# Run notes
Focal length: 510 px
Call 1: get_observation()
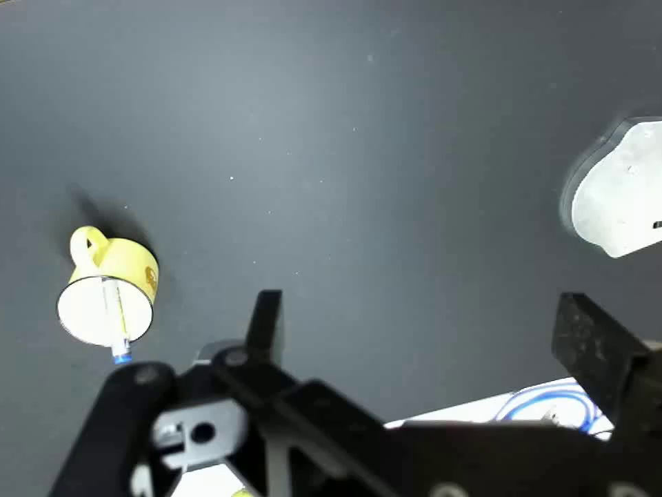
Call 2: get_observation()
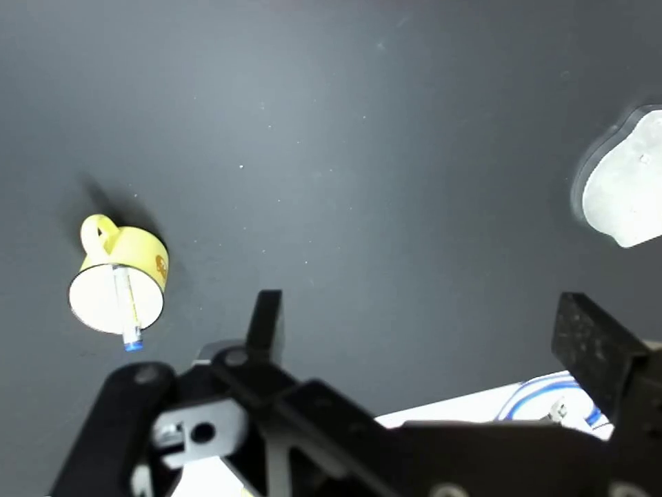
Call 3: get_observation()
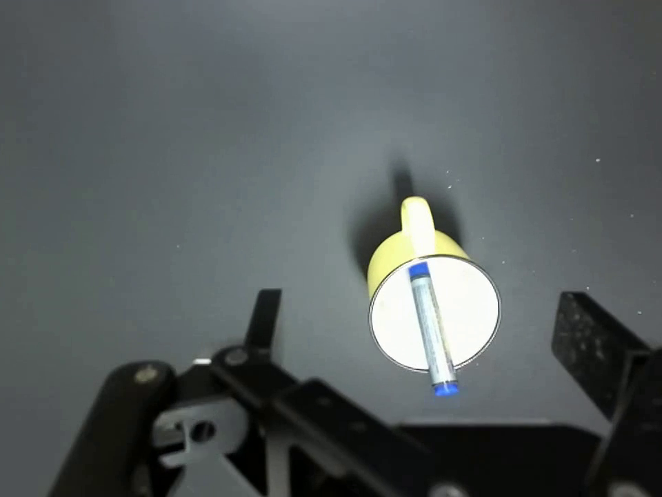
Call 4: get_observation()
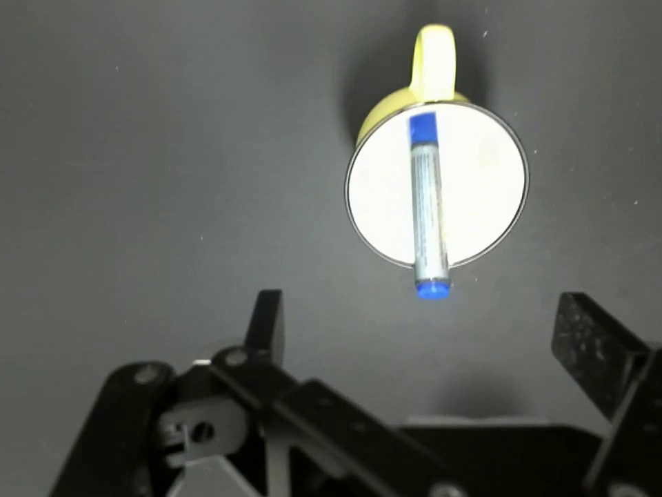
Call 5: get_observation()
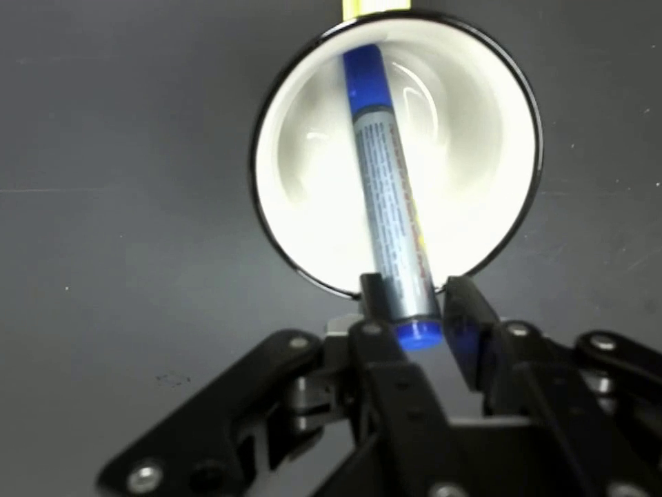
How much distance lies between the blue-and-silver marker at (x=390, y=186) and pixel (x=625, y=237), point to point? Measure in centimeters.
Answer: around 17 centimeters
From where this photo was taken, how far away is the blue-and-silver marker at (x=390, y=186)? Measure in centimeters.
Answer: around 18 centimeters
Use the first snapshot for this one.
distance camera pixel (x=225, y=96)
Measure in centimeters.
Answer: around 52 centimeters
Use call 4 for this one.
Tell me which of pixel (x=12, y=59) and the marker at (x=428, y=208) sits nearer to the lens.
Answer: the marker at (x=428, y=208)
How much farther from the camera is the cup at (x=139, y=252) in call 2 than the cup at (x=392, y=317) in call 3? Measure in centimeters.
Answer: 17 centimeters
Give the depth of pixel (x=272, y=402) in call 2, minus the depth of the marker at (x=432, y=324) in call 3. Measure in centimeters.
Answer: -28 centimeters
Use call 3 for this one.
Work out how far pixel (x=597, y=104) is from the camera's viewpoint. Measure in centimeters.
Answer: around 41 centimeters
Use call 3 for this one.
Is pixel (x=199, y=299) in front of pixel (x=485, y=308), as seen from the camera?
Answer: no
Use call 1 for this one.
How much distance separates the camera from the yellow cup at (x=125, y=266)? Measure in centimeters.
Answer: around 54 centimeters
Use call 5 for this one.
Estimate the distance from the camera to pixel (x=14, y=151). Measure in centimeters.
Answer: around 25 centimeters
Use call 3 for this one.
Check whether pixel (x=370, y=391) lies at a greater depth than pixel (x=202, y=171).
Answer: yes
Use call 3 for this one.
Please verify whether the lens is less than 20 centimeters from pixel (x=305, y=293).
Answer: no
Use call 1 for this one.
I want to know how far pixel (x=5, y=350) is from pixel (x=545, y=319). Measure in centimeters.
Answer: around 75 centimeters
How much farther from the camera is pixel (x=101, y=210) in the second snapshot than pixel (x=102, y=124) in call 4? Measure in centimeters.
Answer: 20 centimeters
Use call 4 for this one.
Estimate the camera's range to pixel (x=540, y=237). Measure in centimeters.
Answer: around 38 centimeters
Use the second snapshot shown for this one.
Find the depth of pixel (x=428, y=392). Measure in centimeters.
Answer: around 83 centimeters
